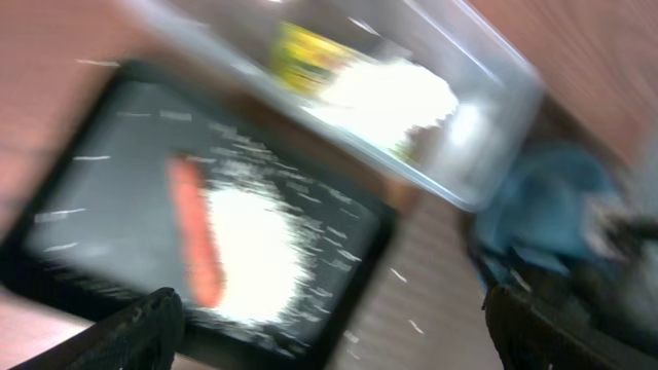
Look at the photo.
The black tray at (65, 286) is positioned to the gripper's left.
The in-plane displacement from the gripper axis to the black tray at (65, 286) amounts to 0.209 meters left and 0.114 meters down.
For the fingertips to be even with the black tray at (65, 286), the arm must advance 0.128 meters.
